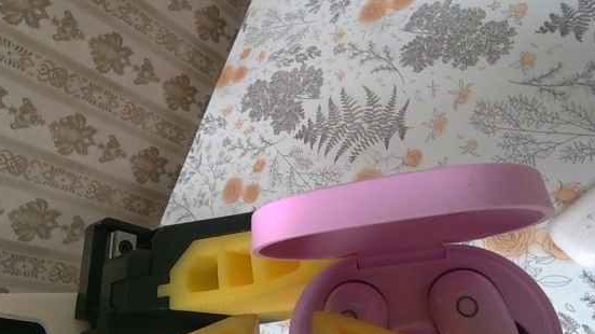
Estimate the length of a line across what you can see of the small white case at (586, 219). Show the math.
Actual size ≈ 5.5 cm
Endpoints: (586, 191), (586, 266)
Size in the image = 266 - 191 = 75 px
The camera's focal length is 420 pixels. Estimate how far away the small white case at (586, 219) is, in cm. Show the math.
Distance from the camera = focal length × actual size / size in the image = 420 × 5.5 / 75 = 30.8 cm
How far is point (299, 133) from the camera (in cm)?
54.9
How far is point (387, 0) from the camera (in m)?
0.528
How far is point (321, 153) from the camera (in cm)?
51.2
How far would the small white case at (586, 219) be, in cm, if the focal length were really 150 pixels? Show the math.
Distance from the camera = focal length × actual size / size in the image = 150 × 5.5 / 75 = 11.0 cm
